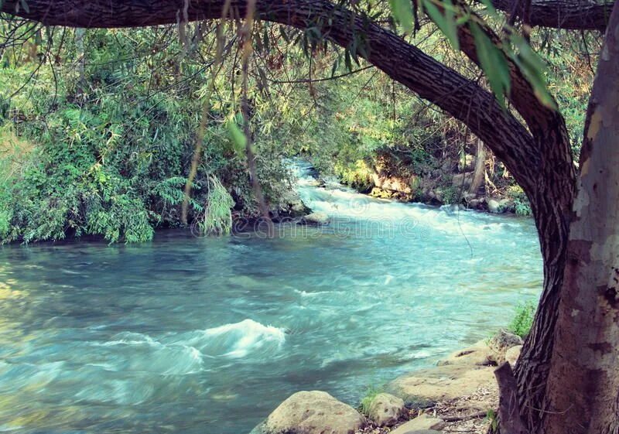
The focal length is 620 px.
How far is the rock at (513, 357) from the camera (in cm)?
586.7
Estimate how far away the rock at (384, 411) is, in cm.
522.7
